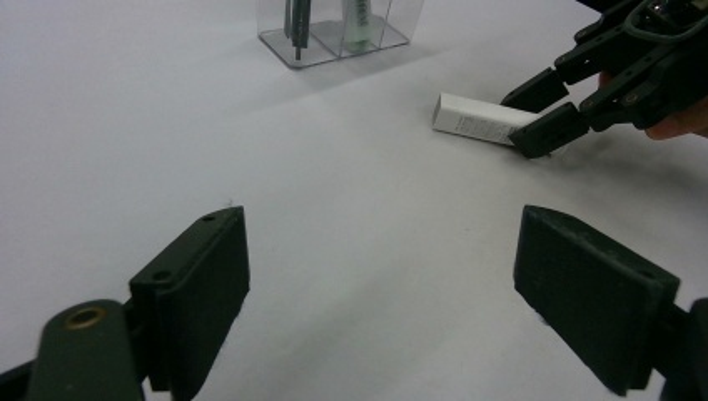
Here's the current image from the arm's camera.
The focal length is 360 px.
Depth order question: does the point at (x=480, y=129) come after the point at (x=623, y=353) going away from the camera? yes
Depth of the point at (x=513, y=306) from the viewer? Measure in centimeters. ~17.3 cm
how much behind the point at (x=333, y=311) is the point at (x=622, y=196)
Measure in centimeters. ~8.7 cm
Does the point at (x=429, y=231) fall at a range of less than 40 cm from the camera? yes
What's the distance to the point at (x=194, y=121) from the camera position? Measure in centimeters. ~21.6 cm
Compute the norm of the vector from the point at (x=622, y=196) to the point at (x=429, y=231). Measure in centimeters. ~14.9 cm
